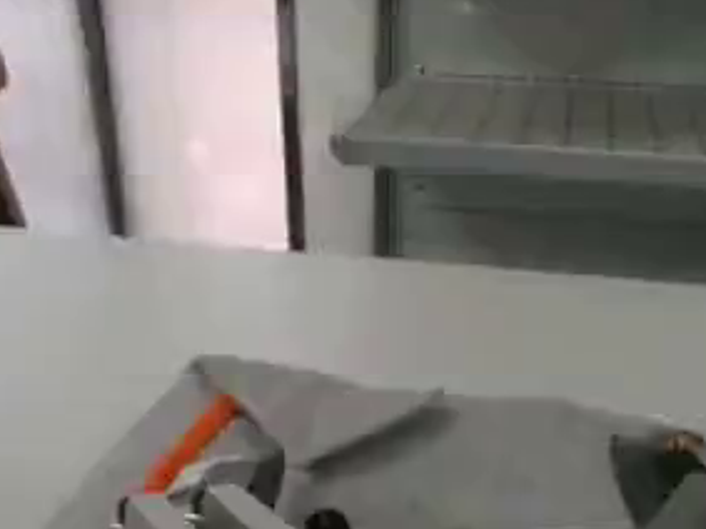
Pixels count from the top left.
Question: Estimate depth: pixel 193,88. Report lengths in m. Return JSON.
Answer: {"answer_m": 1.82}

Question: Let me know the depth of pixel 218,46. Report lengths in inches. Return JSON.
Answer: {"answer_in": 70}

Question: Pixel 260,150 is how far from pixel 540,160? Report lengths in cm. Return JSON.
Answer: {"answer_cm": 91}

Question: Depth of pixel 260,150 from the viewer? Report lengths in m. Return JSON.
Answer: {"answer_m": 1.82}

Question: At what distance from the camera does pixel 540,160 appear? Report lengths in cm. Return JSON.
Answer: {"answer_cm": 103}

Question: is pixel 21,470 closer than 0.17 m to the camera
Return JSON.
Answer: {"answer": false}

